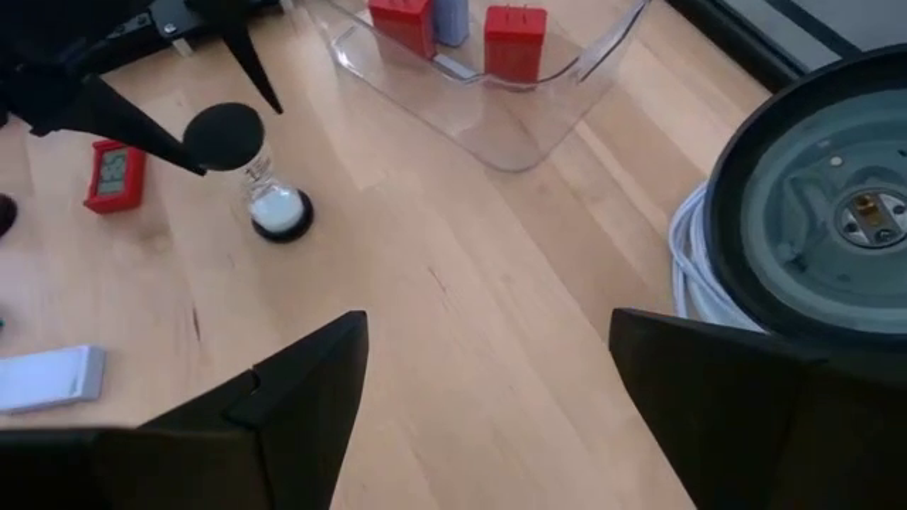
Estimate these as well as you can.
How far and in which direction is the small hourglass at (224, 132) from the gripper's fingertips? Give it as x, y, z in cm using camera axes x right, y up, z backward.
[-14.3, 9.0, -15.6]
